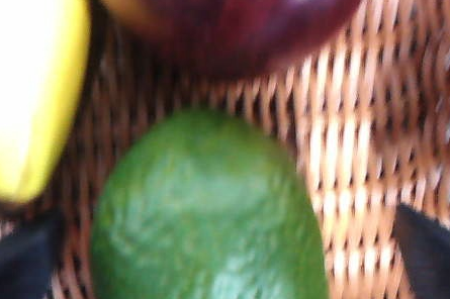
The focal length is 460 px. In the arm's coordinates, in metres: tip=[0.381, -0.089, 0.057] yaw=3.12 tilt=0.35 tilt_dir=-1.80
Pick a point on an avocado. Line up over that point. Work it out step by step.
Avocado: pixel (207, 238)
Spot straight below the gripper: (233, 217)
Gap right in the image ≈ -0.008 m
Gap up in the image ≈ 0.003 m
Image right, in the arm's axes = (cos(yaw), sin(yaw)) = (cos(3.12), sin(3.12)) = (-1.000, 0.022)
Image up, in the arm's axes = (-sin(yaw), cos(yaw)) = (-0.022, -1.000)
Move = gap right × image right + gap up × image up = -0.008 × (-1.000, 0.022) + 0.003 × (-0.022, -1.000) = (0.008, -0.003) m
New position = tip + move = (0.381, -0.089) + (0.008, -0.003) = (0.389, -0.092) m
Length of the move = √(0.008² + (-0.003)²) = 0.009 m
Already lined up (within 0.02 m)? 0.009 < 0.02, so yes
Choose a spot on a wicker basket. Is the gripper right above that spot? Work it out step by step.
Wicker basket: pixel (425, 67)
Spot straight below the gripper: (233, 217)
Gap right in the image ≈ 0.062 m
Gap up in the image ≈ 0.042 m
Image right, in the arm's axes = (cos(yaw), sin(yaw)) = (cos(3.12), sin(3.12)) = (-1.000, 0.022)
Image up, in the arm's axes = (-sin(yaw), cos(yaw)) = (-0.022, -1.000)
Move = gap right × image right + gap up × image up = 0.062 × (-1.000, 0.022) + 0.042 × (-0.022, -1.000) = (-0.063, -0.041) m
New position = tip + move = (0.381, -0.089) + (-0.063, -0.041) = (0.318, -0.130) m
Length of the move = √((-0.063)² + (-0.041)²) = 0.075 m
Lined up (within 0.02 m)? 0.075 ≥ 0.02, so no
